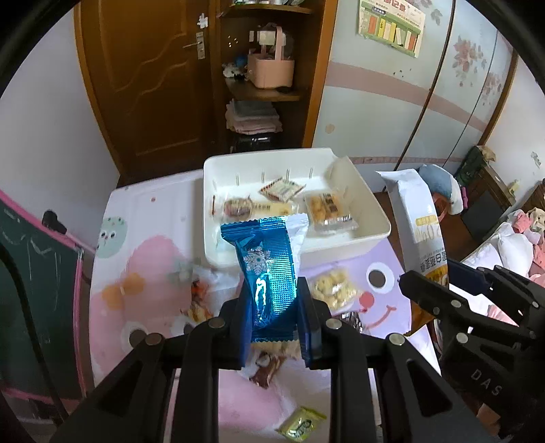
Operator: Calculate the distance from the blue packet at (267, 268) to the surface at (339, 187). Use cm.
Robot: 42.0 centimetres
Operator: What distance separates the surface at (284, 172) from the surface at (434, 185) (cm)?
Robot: 134.6 centimetres
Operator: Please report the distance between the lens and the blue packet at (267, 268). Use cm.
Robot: 10.5 centimetres
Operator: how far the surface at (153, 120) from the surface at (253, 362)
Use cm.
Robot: 150.1 centimetres
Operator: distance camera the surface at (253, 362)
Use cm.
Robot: 26.3 centimetres
